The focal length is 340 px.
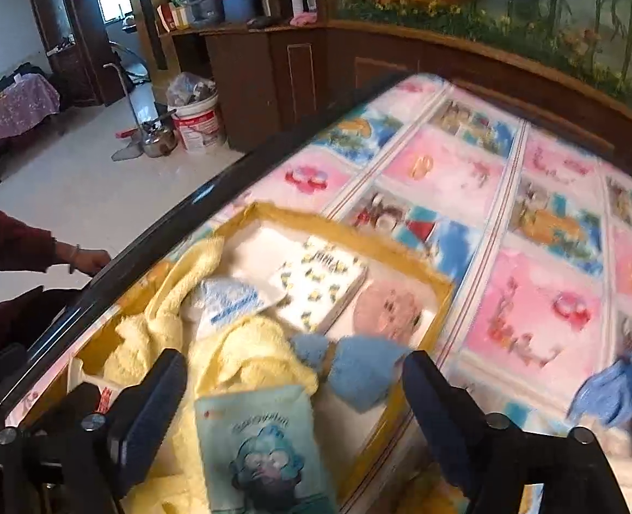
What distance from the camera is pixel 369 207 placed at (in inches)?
13.04

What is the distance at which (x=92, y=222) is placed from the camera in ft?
4.98

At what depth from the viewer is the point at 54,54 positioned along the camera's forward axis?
102.19 inches

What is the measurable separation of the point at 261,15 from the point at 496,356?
167.3 centimetres

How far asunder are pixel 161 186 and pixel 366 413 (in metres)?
1.77

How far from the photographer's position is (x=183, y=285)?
0.742 feet

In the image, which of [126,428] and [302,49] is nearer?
[126,428]

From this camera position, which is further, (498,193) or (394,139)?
(394,139)

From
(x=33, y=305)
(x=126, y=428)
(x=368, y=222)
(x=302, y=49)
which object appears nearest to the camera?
(x=126, y=428)

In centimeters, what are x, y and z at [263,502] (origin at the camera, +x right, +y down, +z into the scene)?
(-2.0, 10.2, 11.1)

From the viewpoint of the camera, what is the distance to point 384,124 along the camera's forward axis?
0.42 m

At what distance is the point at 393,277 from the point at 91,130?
126.50 inches

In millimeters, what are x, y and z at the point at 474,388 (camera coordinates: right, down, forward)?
(115, 93, 208)

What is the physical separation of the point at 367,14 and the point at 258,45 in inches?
19.24

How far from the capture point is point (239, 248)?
0.962 ft

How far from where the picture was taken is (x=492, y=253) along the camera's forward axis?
0.942 feet

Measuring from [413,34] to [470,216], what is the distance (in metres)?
1.07

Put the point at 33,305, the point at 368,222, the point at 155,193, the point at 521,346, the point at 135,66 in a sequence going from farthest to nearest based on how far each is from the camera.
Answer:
the point at 135,66 > the point at 155,193 > the point at 33,305 > the point at 368,222 > the point at 521,346

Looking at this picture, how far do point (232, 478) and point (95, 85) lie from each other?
384.2 centimetres

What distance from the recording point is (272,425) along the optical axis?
133mm

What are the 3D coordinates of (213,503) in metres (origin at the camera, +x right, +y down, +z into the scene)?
(-0.042, 0.105, 0.109)

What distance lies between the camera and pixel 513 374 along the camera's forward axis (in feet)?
0.69

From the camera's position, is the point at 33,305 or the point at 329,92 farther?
the point at 329,92
